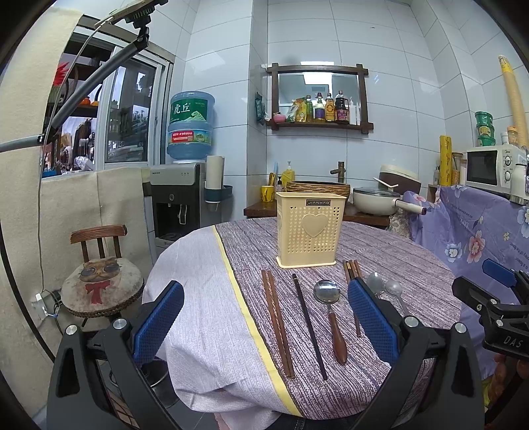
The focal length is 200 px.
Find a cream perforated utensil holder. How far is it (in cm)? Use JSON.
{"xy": [309, 218], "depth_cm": 39.9}
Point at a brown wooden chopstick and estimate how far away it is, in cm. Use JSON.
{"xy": [289, 372], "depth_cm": 17.3}
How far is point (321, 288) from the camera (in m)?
0.31
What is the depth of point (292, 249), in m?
0.42
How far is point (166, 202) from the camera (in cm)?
98.3
